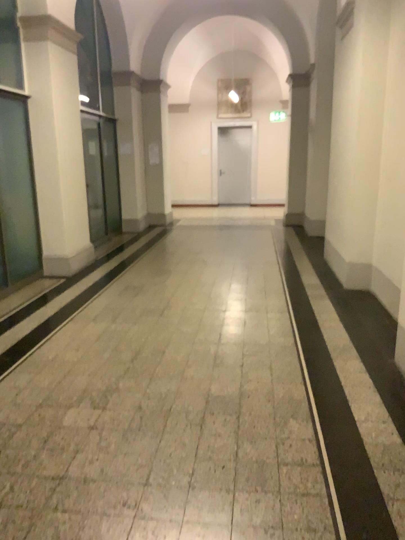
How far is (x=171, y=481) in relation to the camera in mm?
2062

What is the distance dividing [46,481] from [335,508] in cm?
129

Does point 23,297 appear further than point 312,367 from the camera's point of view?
Yes

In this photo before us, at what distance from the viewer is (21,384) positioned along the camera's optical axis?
2980mm

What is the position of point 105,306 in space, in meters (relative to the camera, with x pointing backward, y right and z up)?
(-4.52, -0.96, -0.42)

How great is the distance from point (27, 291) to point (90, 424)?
2.77 m

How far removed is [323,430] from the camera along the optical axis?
2412 mm

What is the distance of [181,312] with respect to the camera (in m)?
4.30

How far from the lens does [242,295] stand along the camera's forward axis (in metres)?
4.75

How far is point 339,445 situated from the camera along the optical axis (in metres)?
2.29

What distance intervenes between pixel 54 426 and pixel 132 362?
846 millimetres

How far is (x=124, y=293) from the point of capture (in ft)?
16.1

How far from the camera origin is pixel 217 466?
2156mm

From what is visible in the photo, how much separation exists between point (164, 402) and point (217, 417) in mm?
356

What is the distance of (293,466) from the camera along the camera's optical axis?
2145mm

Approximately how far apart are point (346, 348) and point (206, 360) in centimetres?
107

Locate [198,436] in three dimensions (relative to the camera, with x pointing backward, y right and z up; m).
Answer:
(-2.39, -0.02, -0.91)

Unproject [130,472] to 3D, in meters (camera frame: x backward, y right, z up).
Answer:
(-2.12, -0.33, -0.98)

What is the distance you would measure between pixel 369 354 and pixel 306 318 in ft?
2.79
